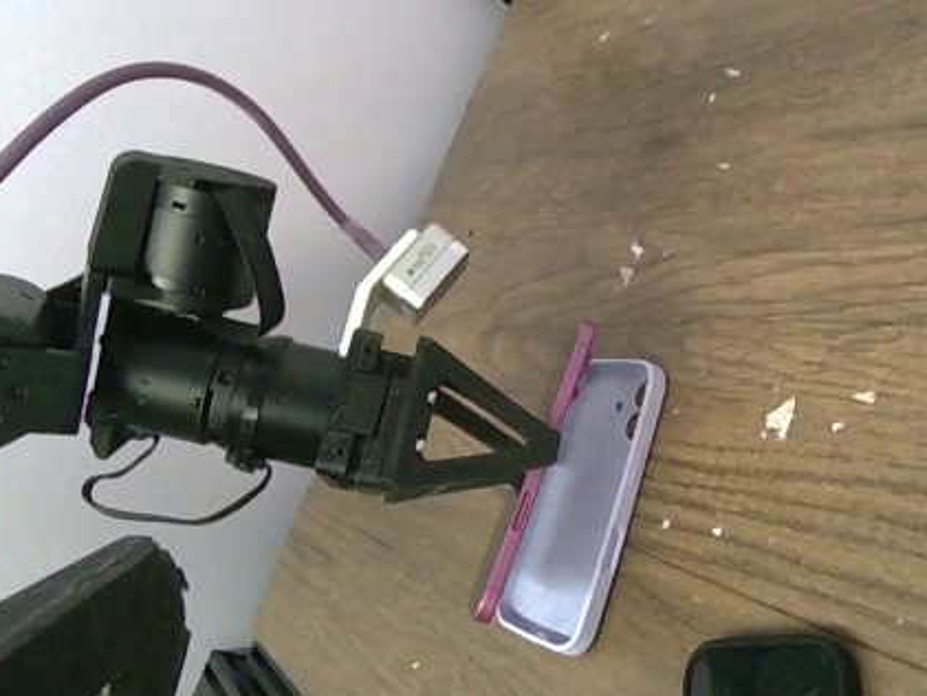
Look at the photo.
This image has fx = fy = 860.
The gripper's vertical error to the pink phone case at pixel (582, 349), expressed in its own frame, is 17.8 centimeters down.
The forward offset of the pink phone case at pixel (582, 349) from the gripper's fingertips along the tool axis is 36.9 centimeters.
